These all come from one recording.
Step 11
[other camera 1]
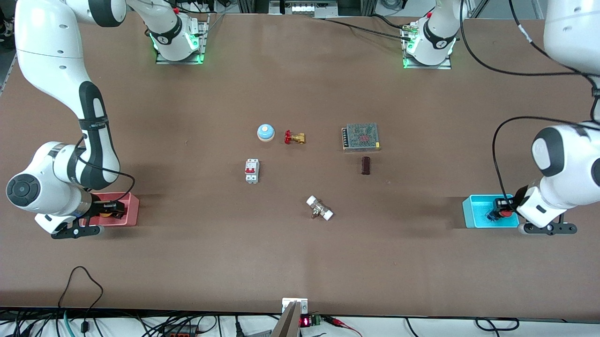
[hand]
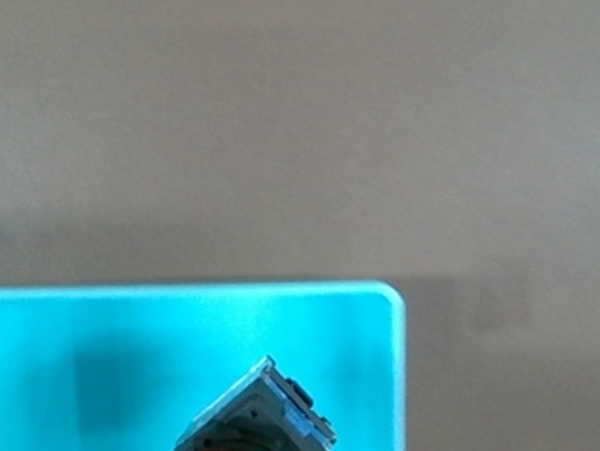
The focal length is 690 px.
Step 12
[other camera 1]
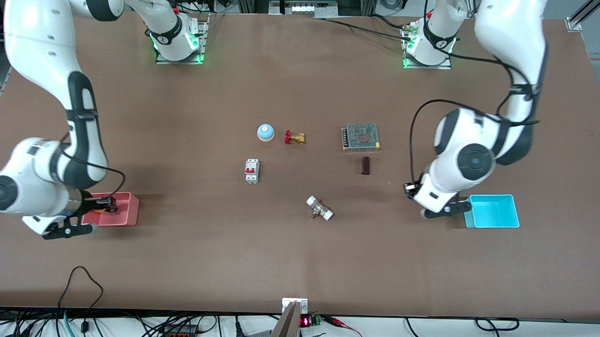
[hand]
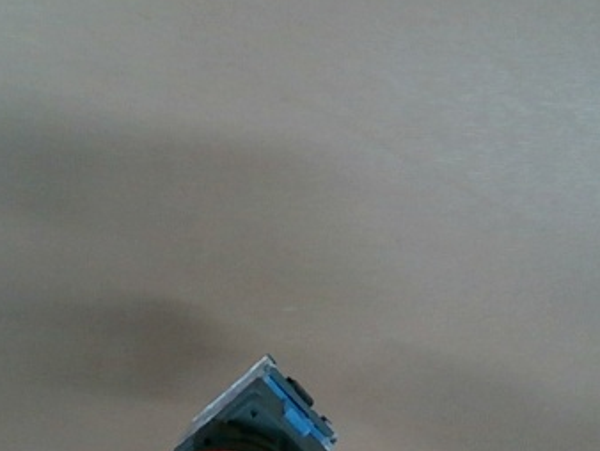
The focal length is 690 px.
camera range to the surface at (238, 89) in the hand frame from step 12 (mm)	272
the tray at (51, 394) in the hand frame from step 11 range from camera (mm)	269
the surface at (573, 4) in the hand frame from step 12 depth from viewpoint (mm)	265
